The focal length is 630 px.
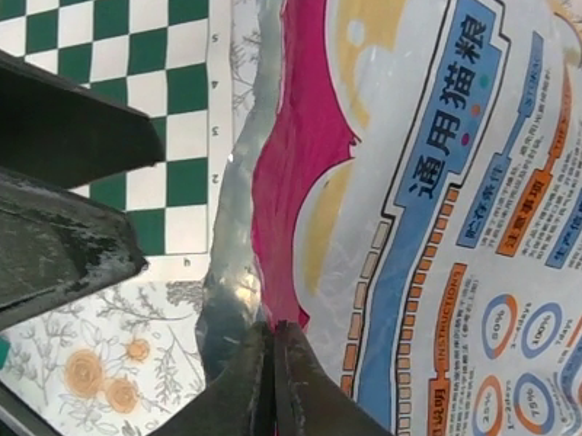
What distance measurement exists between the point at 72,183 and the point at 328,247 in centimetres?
7.5

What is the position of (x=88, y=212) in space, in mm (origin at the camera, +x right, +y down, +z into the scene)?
(-39, -1, 121)

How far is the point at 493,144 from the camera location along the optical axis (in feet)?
0.60

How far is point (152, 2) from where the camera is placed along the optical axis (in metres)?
0.52

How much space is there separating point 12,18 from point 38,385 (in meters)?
0.33

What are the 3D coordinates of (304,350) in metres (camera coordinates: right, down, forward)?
(0.003, 0.026, 0.119)

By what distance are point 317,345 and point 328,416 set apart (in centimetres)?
6.5

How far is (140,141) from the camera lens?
0.17 meters

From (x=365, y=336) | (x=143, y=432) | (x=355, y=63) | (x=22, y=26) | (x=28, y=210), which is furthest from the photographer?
(x=22, y=26)

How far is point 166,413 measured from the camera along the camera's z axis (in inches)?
18.68

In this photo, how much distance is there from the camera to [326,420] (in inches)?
3.36

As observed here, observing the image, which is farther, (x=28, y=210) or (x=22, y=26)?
(x=22, y=26)

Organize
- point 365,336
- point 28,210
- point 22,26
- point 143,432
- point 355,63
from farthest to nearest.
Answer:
point 22,26 > point 143,432 > point 365,336 > point 355,63 > point 28,210

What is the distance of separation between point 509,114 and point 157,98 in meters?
0.37

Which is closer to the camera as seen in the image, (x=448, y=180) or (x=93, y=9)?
(x=448, y=180)

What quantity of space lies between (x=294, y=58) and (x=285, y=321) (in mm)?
57

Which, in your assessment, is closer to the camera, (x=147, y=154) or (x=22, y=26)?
(x=147, y=154)

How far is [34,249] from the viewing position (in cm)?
12.0

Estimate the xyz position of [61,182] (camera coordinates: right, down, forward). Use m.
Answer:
(-0.063, -0.010, 0.174)

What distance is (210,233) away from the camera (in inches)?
18.84

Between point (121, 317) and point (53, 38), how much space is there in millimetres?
254

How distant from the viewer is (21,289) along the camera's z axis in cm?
12.2

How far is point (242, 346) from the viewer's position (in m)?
0.12
